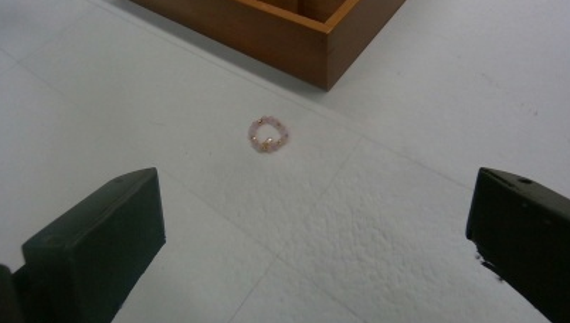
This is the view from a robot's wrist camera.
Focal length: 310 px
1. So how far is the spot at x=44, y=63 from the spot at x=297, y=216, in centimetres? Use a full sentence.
The Euclidean distance from the spot at x=44, y=63 to the spot at x=297, y=216 measures 27.4 centimetres.
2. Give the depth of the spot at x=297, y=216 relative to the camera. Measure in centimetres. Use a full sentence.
In camera coordinates, the spot at x=297, y=216 has a depth of 17.9 centimetres.
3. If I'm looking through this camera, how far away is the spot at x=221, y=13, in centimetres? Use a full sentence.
The distance from the camera to the spot at x=221, y=13 is 22.3 centimetres.
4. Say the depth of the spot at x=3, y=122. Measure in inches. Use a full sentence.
Looking through the camera, the spot at x=3, y=122 is about 9.7 inches away.
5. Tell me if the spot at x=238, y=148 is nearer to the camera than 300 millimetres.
yes
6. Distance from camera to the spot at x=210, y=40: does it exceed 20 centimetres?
yes
